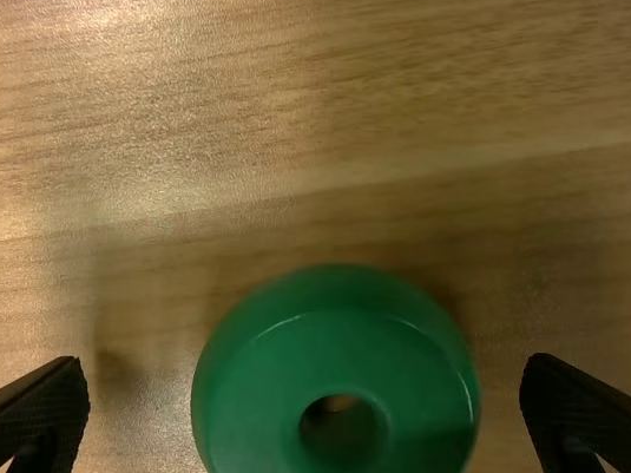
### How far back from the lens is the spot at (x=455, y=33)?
about 9.1 centimetres

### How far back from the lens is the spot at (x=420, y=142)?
about 9.5 centimetres

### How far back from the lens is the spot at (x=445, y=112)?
about 9.4 centimetres

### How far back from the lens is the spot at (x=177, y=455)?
about 10.8 centimetres

